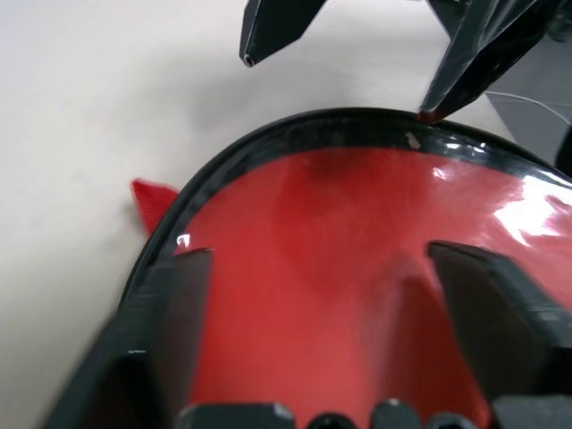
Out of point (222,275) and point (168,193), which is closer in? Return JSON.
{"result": "point (222,275)"}
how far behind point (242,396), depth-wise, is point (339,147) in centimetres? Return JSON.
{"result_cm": 5.0}
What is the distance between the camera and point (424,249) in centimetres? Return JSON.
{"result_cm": 12.0}
